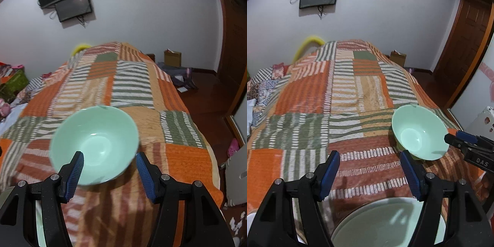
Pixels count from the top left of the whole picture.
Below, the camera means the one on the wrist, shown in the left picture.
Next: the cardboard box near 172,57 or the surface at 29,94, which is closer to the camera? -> surface at 29,94
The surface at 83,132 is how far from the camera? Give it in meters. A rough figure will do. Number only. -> 0.22
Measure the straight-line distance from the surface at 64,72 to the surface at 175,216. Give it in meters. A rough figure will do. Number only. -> 0.60
